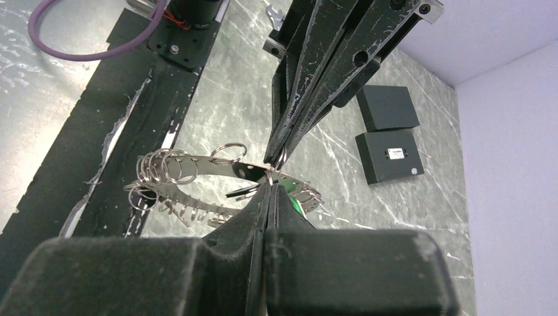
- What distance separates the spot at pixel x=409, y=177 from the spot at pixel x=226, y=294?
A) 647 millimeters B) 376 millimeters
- A) 647 millimeters
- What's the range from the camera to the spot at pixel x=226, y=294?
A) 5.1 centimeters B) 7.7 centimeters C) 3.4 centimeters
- A) 5.1 centimeters
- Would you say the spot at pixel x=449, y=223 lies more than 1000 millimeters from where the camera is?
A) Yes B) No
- B) No
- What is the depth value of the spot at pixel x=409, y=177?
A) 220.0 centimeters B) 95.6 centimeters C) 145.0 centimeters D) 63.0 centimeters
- D) 63.0 centimeters
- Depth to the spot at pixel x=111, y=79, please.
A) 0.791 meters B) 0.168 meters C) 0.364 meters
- C) 0.364 meters
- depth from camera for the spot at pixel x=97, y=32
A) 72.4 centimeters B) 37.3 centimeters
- B) 37.3 centimeters
